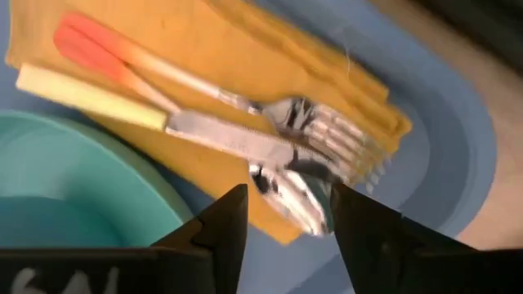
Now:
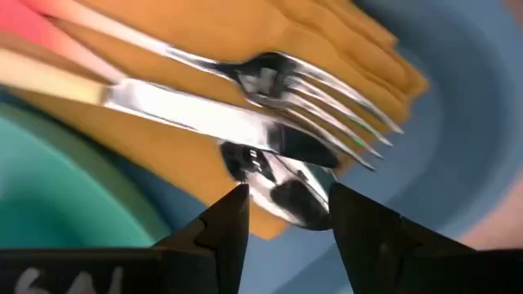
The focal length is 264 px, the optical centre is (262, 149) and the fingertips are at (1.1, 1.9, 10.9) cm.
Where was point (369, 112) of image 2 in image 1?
[370, 145]
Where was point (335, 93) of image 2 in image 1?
[345, 128]
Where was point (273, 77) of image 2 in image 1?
[298, 115]
